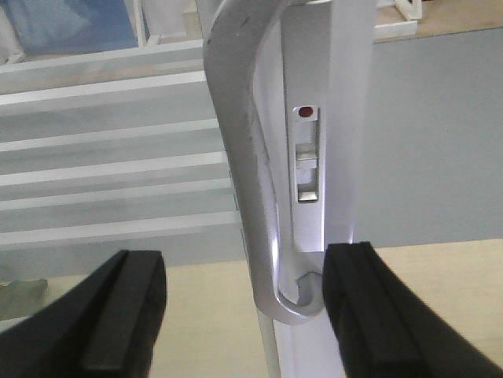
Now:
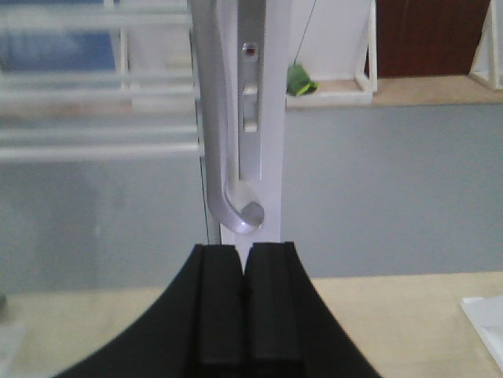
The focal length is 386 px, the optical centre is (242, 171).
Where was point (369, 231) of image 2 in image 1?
[423, 190]
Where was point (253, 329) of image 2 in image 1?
on the gripper
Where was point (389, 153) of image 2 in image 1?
[440, 94]
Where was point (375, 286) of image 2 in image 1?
[433, 256]
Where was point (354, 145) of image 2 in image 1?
[399, 88]
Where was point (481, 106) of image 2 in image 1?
out of view
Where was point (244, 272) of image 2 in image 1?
on the gripper
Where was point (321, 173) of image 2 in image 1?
[364, 126]
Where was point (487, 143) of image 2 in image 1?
out of view
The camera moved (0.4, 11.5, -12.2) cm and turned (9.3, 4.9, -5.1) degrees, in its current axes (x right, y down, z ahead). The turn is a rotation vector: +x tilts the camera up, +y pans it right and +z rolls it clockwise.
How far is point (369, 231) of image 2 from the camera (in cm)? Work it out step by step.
In image 1: (423, 190)
Lens distortion: small
Corrected for the turn = (423, 190) rotated by (-9.3, -4.9, 5.1) degrees = (383, 267)
Parallax in y = 267 - 231 = 36 px
Pixels from centre = 267 - 171 = 96 px
Depth = (focal length × move down - pixels from centre × move ahead) / parallax = (386 × 11.5 - 96 × (-12.2)) / 36 = (4439 - (-1171.2)) / 36 = 5610.2 / 36 = 155.8 cm
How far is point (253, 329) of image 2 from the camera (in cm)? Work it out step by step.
In image 1: it moves with the camera, so can't triangulate
Estimated depth ≈ 8.2 cm
